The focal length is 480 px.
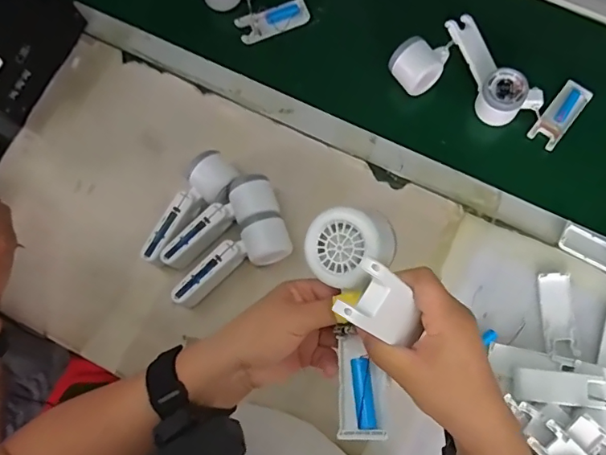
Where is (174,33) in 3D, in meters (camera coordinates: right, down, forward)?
(-0.274, -0.415, 1.121)

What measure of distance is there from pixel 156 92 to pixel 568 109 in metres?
0.569

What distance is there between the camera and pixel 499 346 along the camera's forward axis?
0.572 m

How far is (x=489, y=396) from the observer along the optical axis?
0.299 m

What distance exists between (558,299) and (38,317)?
66.6 centimetres

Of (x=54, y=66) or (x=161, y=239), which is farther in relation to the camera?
(x=54, y=66)

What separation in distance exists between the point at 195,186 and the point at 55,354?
405 mm

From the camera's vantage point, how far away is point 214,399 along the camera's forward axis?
0.355 m

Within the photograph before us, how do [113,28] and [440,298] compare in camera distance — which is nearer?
[440,298]

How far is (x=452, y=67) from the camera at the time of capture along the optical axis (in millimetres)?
684

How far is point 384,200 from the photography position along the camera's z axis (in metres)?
0.642

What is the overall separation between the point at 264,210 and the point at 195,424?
0.339 metres

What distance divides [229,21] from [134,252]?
0.363 m

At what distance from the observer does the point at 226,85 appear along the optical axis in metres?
0.712

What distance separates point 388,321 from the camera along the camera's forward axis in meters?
0.306

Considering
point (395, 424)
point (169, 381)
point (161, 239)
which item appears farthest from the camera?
point (161, 239)

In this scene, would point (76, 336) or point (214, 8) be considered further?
point (214, 8)

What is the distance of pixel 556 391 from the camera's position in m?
0.534

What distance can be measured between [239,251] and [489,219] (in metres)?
0.328

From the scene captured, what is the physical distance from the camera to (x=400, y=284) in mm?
296

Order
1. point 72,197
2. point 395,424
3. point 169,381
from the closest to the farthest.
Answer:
point 169,381 < point 395,424 < point 72,197

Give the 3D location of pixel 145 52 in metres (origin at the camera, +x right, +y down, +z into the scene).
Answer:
(-0.222, -0.246, 0.739)

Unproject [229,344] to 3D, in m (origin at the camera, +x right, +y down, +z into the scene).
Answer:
(-0.052, 0.085, 0.344)
